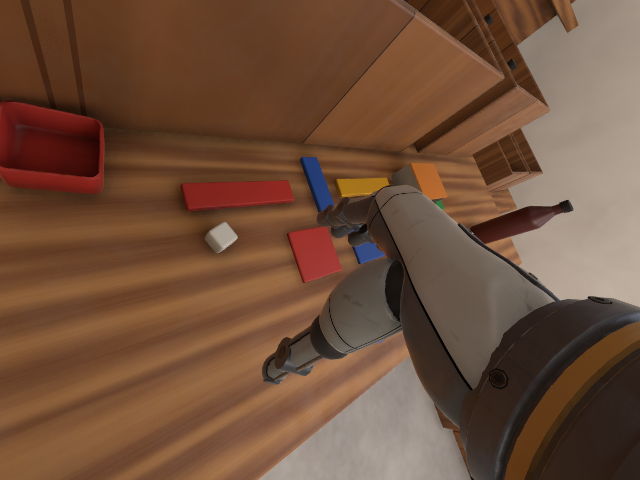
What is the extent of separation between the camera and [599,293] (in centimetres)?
169.5

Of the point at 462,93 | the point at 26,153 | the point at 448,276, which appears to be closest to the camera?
the point at 448,276

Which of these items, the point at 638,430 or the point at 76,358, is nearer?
the point at 638,430

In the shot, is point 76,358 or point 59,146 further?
point 59,146

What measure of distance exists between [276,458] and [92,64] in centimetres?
48.8

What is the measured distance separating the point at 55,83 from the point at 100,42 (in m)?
0.072

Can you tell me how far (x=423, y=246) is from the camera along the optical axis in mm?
92

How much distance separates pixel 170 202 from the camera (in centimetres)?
36.3

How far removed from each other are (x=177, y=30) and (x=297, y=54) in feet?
0.447

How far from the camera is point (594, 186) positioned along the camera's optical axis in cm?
163.3

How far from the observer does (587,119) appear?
1.609 m

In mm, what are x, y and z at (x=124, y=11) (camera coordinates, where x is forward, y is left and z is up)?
(232, 170, 199)

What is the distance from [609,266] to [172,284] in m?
2.368

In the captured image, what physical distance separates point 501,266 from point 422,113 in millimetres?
620

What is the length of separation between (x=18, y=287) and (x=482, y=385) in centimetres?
38.2

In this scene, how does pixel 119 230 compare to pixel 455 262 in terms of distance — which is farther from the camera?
pixel 119 230

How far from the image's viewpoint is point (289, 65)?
1.137ft

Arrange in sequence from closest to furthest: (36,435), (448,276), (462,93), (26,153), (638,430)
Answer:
(638,430) < (448,276) < (36,435) < (26,153) < (462,93)

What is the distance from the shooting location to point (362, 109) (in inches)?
19.70

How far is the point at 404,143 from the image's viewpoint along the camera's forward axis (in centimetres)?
72.7

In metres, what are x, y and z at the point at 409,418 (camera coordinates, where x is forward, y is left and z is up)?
(1.530, -0.514, -1.026)

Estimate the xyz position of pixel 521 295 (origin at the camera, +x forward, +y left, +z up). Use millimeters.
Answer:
(70, -53, -15)

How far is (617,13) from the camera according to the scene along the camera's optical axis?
1459 mm
